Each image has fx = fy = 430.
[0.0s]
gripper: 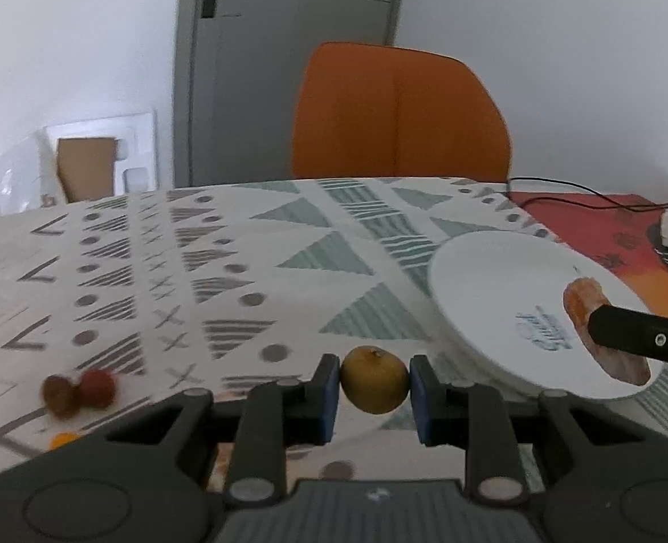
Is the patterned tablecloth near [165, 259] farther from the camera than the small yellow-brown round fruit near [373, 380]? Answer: yes
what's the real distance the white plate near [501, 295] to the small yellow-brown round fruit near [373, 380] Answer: 9.7 inches
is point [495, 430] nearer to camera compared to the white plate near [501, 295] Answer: yes
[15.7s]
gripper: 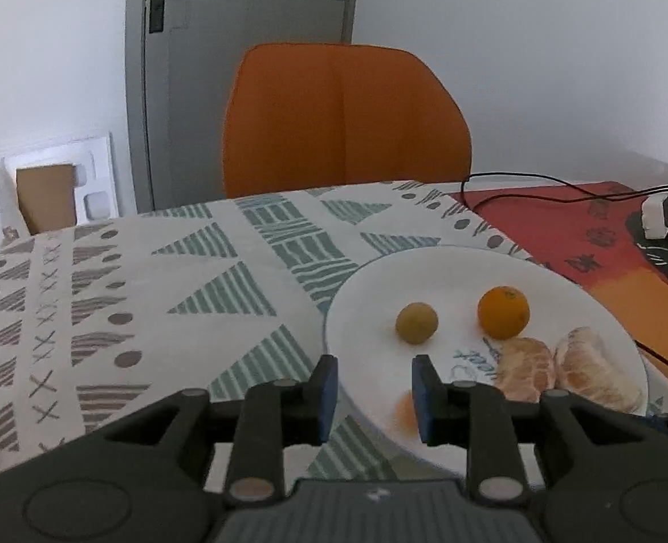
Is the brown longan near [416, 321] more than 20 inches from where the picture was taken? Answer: no
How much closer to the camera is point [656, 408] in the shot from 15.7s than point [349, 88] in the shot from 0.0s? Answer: 19.0 inches
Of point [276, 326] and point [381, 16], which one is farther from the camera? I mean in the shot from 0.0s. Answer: point [381, 16]
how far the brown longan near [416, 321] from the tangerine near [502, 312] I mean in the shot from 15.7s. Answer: 2.4 inches
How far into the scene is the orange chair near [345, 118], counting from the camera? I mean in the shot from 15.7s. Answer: 28.9 inches
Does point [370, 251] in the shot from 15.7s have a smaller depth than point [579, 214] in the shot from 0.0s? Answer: yes
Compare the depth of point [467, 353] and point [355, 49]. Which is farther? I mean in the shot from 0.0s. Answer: point [355, 49]
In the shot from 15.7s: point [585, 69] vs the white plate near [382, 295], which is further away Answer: point [585, 69]
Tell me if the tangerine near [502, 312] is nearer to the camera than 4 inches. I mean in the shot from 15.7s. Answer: no
